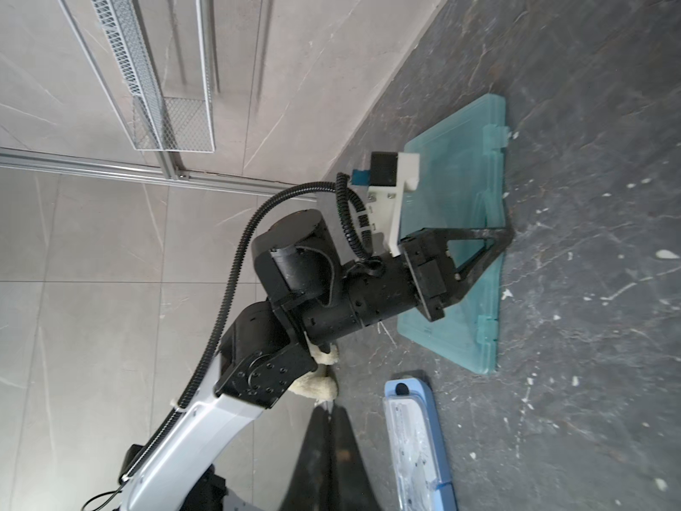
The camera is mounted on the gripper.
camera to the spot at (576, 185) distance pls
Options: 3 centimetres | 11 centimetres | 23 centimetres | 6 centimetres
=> 23 centimetres
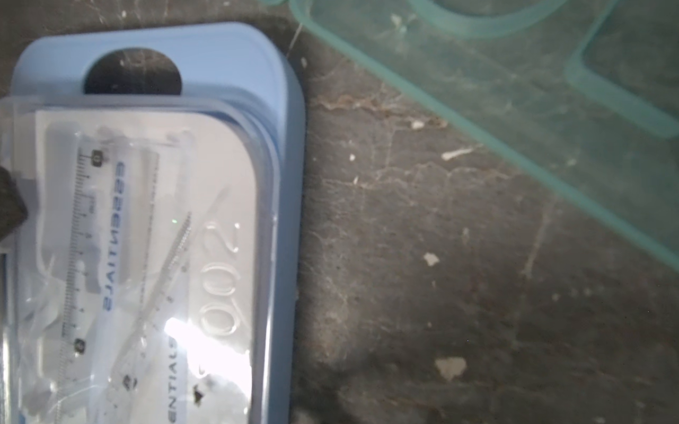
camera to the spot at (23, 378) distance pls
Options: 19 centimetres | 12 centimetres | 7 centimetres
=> 12 centimetres
